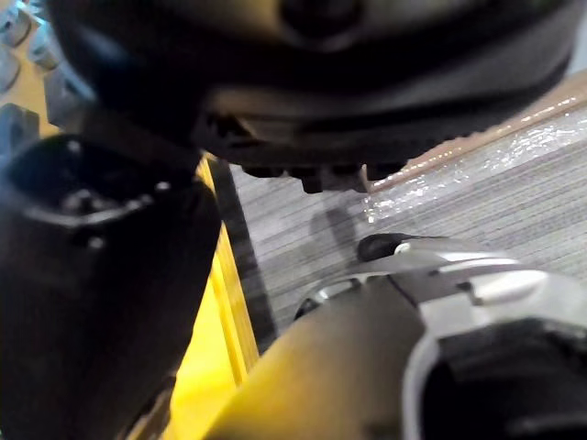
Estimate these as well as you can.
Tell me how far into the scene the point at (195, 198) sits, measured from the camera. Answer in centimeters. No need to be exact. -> 6 cm.
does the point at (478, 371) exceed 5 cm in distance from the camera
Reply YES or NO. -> YES.
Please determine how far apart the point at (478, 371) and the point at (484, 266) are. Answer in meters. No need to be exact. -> 0.05 m.
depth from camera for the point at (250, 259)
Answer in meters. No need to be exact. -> 0.72 m.
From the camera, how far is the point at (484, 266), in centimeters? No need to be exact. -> 11 cm.
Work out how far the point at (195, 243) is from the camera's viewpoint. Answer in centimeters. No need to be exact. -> 6 cm.
